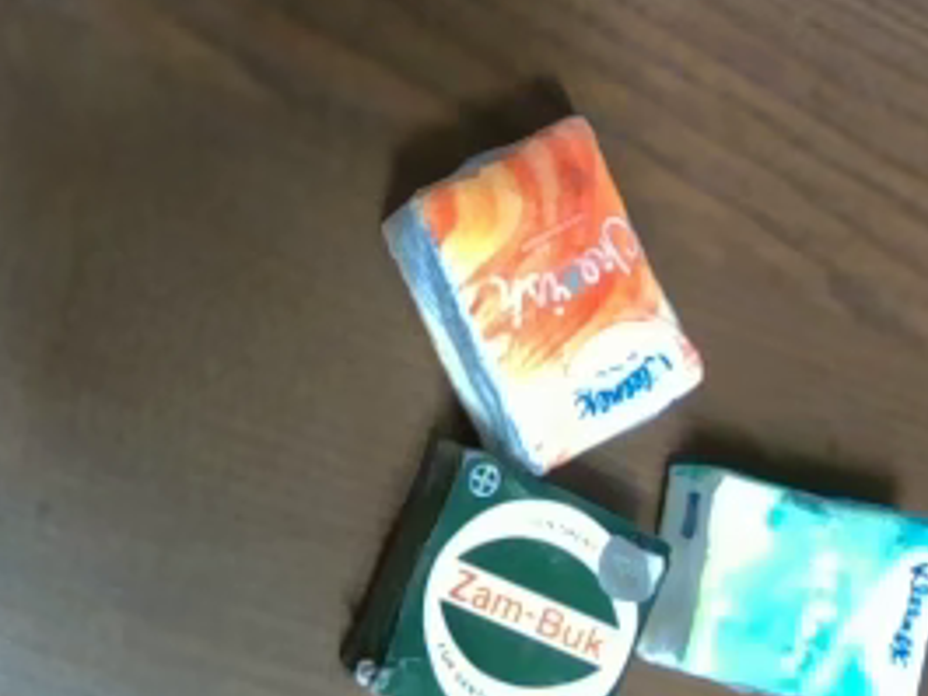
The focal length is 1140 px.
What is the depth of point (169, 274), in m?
0.27
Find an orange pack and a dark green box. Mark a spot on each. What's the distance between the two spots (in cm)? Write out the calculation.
Orange pack: at (513, 243), depth ≈ 26.5 cm
Dark green box: at (513, 589), depth ≈ 27.3 cm
Offset across the image ≈ 8.2 cm
Depth offset = 27.3 − 26.5 = 0.8 cm
Distance = √(offset across the image² + depth offset²) = √(8.2² + 0.8²) = 8.2 cm
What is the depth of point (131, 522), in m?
0.27
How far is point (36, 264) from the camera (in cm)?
26.6
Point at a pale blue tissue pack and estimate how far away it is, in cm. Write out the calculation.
Position in the image: (793, 610)
Edges: (767, 695), (815, 494)
Apparent size = √((815 − 767)² + (695 − 494)²) = 207 px
Real size ≈ 5.3 cm
Depth = focal length × real size / apparent size = 1140 × 5.3 / 207 = 29.2 cm
